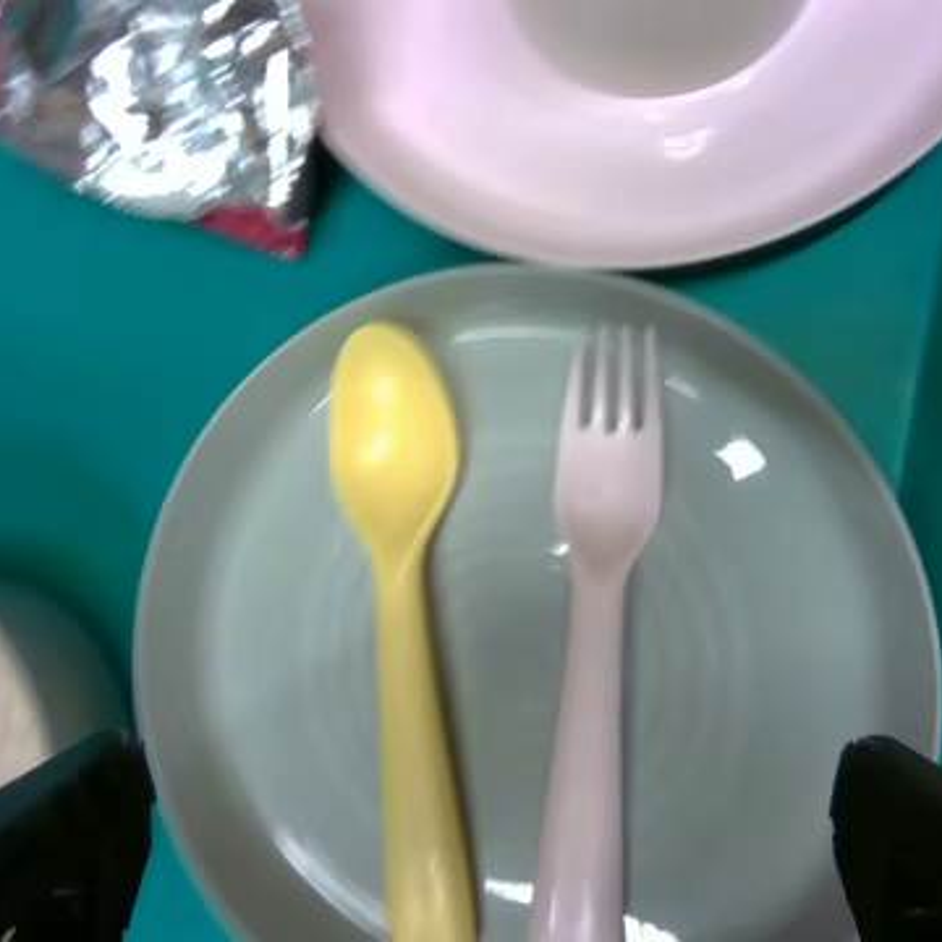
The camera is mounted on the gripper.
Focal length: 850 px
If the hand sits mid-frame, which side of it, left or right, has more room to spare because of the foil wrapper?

Right

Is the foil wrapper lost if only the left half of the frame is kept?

No

